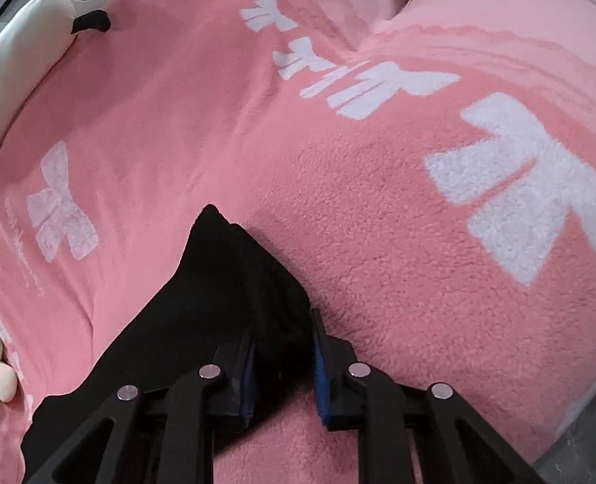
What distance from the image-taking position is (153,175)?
0.40 metres

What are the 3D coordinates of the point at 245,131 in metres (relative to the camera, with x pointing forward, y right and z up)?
(0.350, -0.070, 0.151)

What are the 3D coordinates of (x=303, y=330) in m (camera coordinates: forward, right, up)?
(0.109, 0.002, -0.036)

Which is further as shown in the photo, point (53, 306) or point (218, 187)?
point (53, 306)

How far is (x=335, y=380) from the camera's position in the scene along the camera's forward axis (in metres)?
0.07

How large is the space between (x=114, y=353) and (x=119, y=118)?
1.471ft

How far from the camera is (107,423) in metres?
0.05

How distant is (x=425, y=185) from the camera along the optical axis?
109 mm

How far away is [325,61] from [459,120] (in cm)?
33.7

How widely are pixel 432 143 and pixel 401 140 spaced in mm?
20

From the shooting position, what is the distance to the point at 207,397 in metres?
0.07

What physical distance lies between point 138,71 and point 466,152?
0.56 meters

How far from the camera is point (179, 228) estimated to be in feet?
0.97

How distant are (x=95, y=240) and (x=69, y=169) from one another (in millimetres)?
179

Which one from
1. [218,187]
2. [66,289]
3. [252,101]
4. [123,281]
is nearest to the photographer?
[218,187]

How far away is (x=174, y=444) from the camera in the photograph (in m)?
0.04

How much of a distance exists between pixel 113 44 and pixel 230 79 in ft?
1.03

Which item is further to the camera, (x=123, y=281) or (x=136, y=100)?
(x=136, y=100)

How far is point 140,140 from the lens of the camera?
1.341 ft

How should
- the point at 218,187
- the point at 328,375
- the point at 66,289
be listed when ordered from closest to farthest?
1. the point at 328,375
2. the point at 218,187
3. the point at 66,289

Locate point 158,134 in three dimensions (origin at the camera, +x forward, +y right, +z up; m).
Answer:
(0.404, -0.238, 0.189)

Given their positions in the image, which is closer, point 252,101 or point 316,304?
point 316,304

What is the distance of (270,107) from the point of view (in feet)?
1.15
